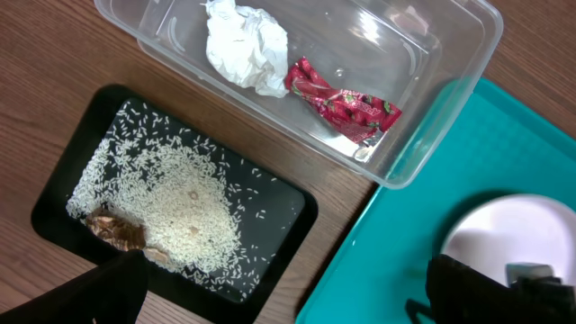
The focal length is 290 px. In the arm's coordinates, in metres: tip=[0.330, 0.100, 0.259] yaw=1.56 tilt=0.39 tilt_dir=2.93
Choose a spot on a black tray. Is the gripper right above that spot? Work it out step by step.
Black tray: at (276, 234)
Where the gripper would land: (271, 174)
Gap right in the picture ~ 0.008 m
Gap up in the picture ~ -0.076 m
Picture right, in the arm's axes = (cos(yaw), sin(yaw)) = (cos(1.56), sin(1.56)) = (0.011, 1.000)
Picture up, in the arm's axes = (-sin(yaw), cos(yaw)) = (-1.000, 0.011)
Move = gap right * picture right + gap up * picture up = 0.008 * (0.011, 1.000) + (-0.076) * (-1.000, 0.011) = (0.076, 0.007) m
New position = tip + move = (0.330, 0.100) + (0.076, 0.007) = (0.406, 0.107) m
Length of the move = sqrt(0.076**2 + 0.007**2) = 0.076 m
Lined up (within 0.02 m)? 0.076 >= 0.02, so no
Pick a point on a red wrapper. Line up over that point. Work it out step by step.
Red wrapper: at (358, 113)
Where the gripper would land: (271, 174)
Gap right in the picture ~ 0.091 m
Gap up in the picture ~ 0.070 m
Picture right, in the arm's axes = (cos(yaw), sin(yaw)) = (cos(1.56), sin(1.56)) = (0.011, 1.000)
Picture up, in the arm's axes = (-sin(yaw), cos(yaw)) = (-1.000, 0.011)
Move = gap right * picture right + gap up * picture up = 0.091 * (0.011, 1.000) + 0.070 * (-1.000, 0.011) = (-0.069, 0.092) m
New position = tip + move = (0.330, 0.100) + (-0.069, 0.092) = (0.261, 0.192) m
Length of the move = sqrt((-0.069)**2 + 0.092**2) = 0.115 m
Lined up before moving (within 0.02 m)? 0.115 >= 0.02, so no
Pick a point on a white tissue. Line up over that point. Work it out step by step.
White tissue: at (247, 46)
Where the gripper would land: (271, 174)
Gap right in the picture ~ -0.025 m
Gap up in the picture ~ 0.139 m
Picture right, in the arm's axes = (cos(yaw), sin(yaw)) = (cos(1.56), sin(1.56)) = (0.011, 1.000)
Picture up, in the arm's axes = (-sin(yaw), cos(yaw)) = (-1.000, 0.011)
Move = gap right * picture right + gap up * picture up = -0.025 * (0.011, 1.000) + 0.139 * (-1.000, 0.011) = (-0.139, -0.023) m
New position = tip + move = (0.330, 0.100) + (-0.139, -0.023) = (0.191, 0.077) m
Length of the move = sqrt((-0.139)**2 + (-0.023)**2) = 0.141 m
Lined up before moving (within 0.02 m)? 0.141 >= 0.02, so no
